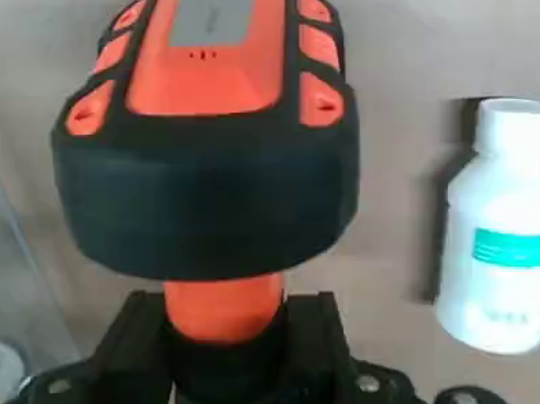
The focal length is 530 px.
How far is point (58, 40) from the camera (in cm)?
23.9
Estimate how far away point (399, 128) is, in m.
0.239
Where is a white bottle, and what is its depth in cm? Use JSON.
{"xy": [506, 199], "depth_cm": 20.5}
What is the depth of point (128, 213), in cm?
8.5
